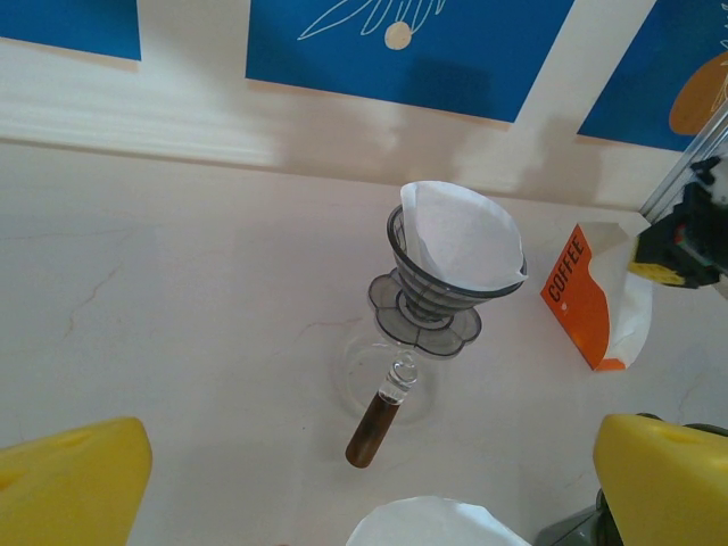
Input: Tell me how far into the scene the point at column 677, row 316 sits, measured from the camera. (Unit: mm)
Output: 657 millimetres
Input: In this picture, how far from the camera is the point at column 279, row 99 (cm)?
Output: 61.3 centimetres
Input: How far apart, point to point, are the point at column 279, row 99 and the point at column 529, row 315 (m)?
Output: 0.443 metres
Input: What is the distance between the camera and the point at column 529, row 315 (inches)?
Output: 22.7 inches
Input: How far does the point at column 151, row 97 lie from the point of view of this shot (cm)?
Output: 57.9 centimetres
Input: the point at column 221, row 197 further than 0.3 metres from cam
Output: Yes
